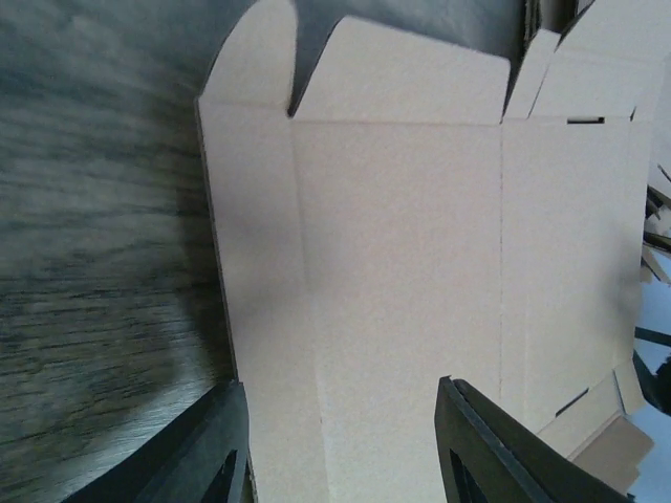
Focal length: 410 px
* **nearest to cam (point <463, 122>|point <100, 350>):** Point <100, 350>.
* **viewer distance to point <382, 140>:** 14.1 centimeters.
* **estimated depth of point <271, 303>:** 11.5 centimeters.
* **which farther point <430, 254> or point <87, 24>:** Point <430, 254>.
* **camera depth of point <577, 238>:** 26.9 centimeters.
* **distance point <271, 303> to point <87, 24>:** 7.6 centimeters.
